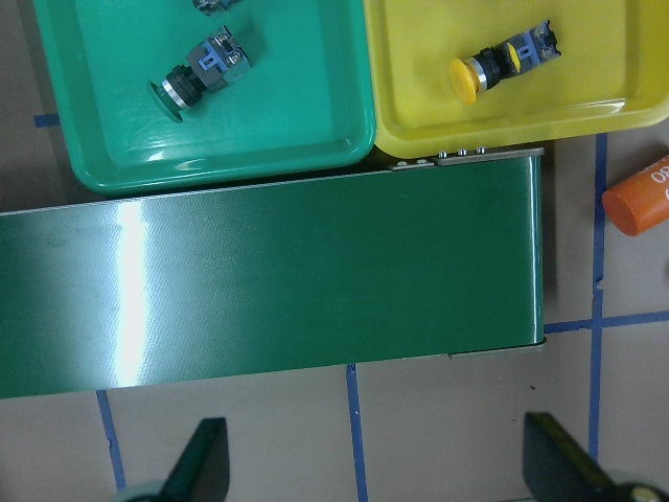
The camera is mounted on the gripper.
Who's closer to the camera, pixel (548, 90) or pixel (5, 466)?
pixel (548, 90)
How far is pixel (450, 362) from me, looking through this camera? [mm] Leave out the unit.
469
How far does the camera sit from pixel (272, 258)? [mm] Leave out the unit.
375
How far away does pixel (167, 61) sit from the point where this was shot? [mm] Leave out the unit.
403
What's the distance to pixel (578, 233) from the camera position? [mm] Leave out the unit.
443
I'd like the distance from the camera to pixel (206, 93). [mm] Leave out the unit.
408
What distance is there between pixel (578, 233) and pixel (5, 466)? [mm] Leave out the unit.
609
